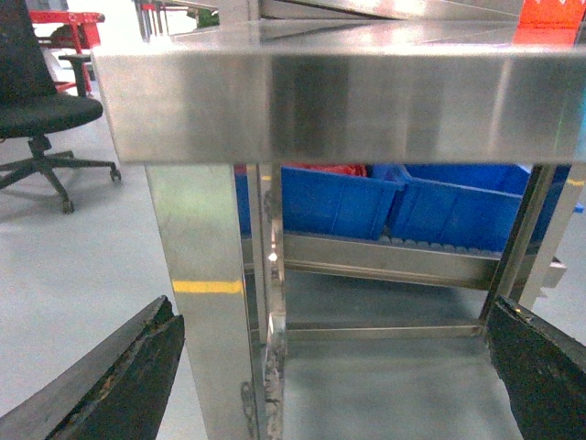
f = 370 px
Relative to the camera, pixel (131, 386) sits at a depth of 7.5 cm.
Relative to the camera, pixel (391, 279) sits at a depth of 95.6 cm.
Relative to the camera, pixel (404, 250) sits at a depth of 90.4 cm.
